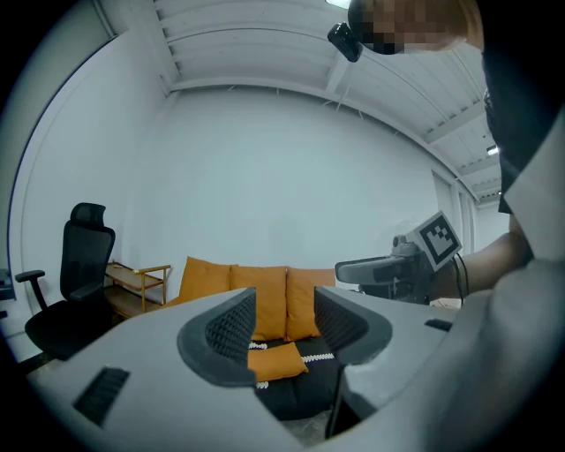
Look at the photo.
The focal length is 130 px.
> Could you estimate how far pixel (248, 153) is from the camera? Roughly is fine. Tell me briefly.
The depth of pixel (248, 153) is 106 centimetres.
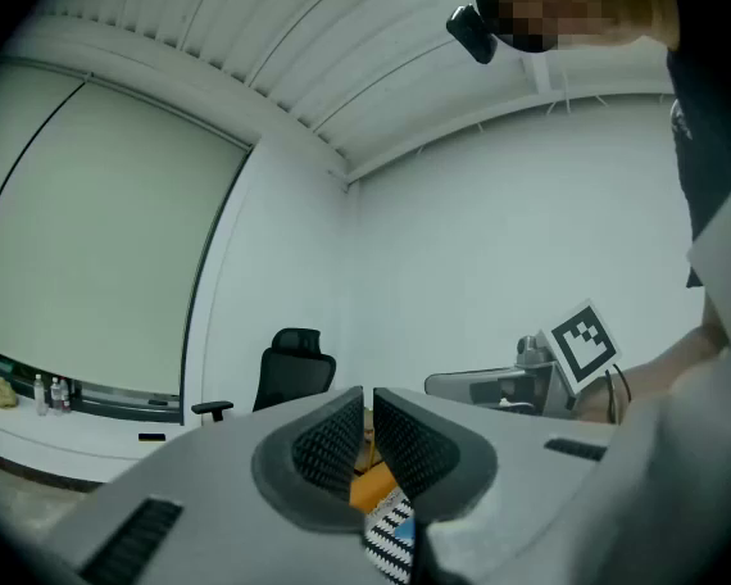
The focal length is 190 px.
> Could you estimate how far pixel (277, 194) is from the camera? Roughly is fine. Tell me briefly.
The depth of pixel (277, 194) is 131 centimetres.
